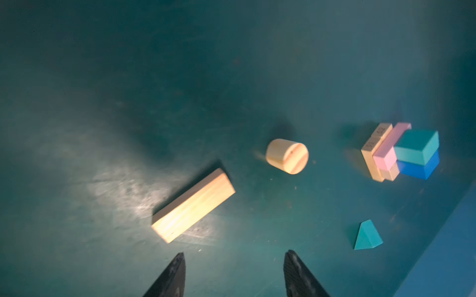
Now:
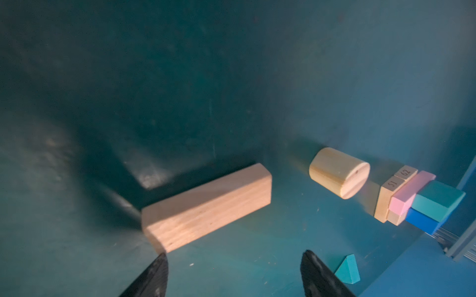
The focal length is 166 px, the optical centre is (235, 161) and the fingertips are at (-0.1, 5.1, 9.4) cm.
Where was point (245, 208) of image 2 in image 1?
[216, 199]
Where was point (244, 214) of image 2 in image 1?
[216, 203]
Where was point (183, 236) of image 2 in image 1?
[178, 227]
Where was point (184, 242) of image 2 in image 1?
[181, 231]
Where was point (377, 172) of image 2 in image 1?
[356, 137]
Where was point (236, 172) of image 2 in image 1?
[202, 178]
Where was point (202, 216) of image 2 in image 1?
[186, 211]
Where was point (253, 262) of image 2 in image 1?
[253, 242]
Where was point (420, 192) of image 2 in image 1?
[397, 144]
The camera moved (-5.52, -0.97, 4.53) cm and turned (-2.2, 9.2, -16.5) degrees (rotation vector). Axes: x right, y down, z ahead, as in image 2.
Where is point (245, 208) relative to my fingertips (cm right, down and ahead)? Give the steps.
Match in image 1: (216, 199)
Lens distortion: small
Corrected for the turn = (216, 199) rotated by (2.2, -9.2, 16.5) degrees = (179, 183)
Disparity in x = 179 − 245 = -66 px
Pixels from centre = 179 − 235 = -56 px
Depth = (focal length × move right − pixels from centre × move ahead) / disparity = (166 × (-5.52) − (-56) × 4.53) / (-66) = (-916.32 − (-253.68)) / (-66) = -662.64 / (-66) = 10.0 cm
Right of the camera ≈ 0.6 cm
Down from the camera ≈ 2.6 cm
Offset = (right, down, depth) − fingertips = (0.6, 2.6, 10.0) − (-0.1, 5.1, 9.4) = (0.7, -2.5, 0.6) cm
Is that point where the fingertips would close? no
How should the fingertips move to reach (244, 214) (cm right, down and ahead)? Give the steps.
Match in image 1: (216, 203)
Lens distortion: small
Corrected for the turn = (216, 203) rotated by (2.2, -9.2, 16.5) degrees = (178, 187)
Disparity in x = 178 − 244 = -66 px
Pixels from centre = 178 − 235 = -57 px
Depth = (focal length × move right − pixels from centre × move ahead) / disparity = (166 × (-5.52) − (-57) × 4.53) / (-66) = (-916.32 − (-258.21)) / (-66) = -658.11 / (-66) = 10.0 cm
Right of the camera ≈ 0.5 cm
Down from the camera ≈ 2.9 cm
Offset = (right, down, depth) − fingertips = (0.5, 2.9, 10.0) − (-0.1, 5.1, 9.4) = (0.6, -2.2, 0.6) cm
Is that point where the fingertips would close? maybe
